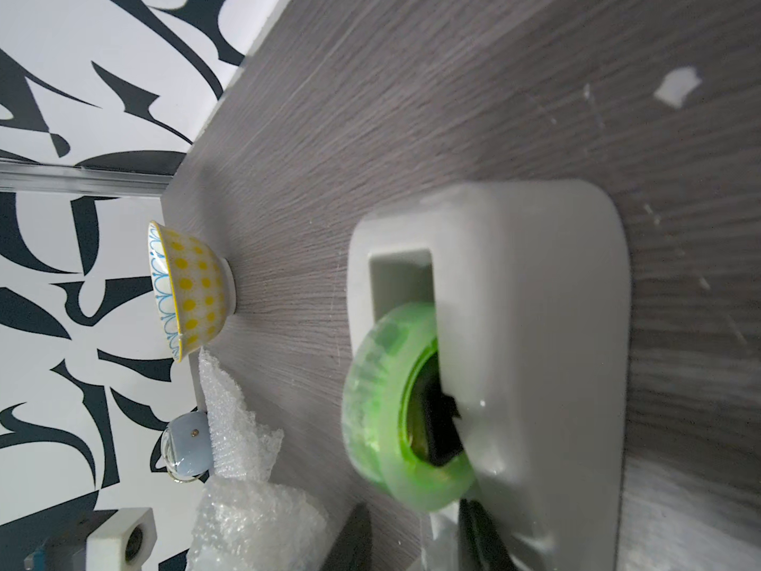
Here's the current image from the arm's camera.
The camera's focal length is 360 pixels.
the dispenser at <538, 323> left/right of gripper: right
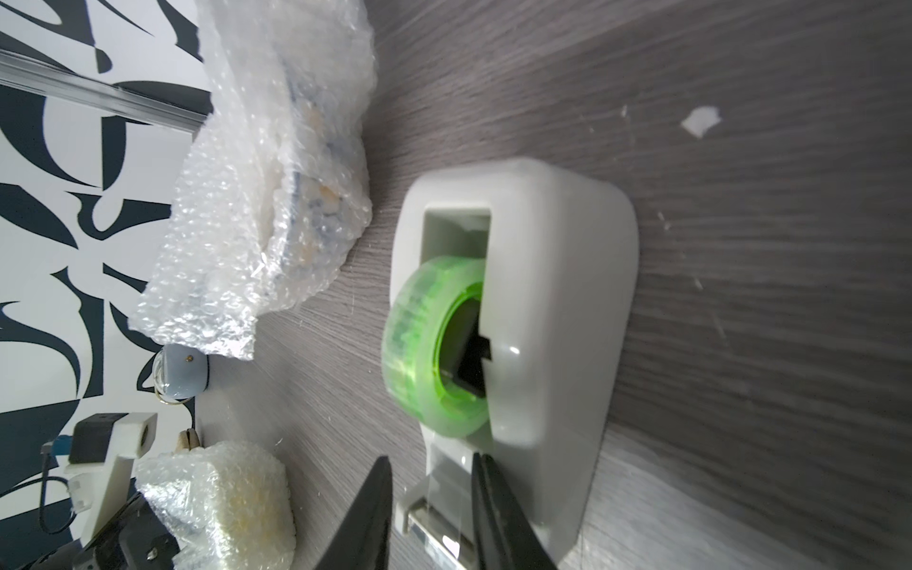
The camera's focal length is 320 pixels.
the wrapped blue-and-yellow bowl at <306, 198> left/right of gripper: left
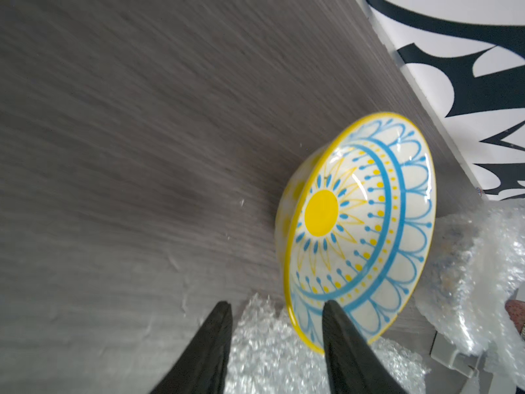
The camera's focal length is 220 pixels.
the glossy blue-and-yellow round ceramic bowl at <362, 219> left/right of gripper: right
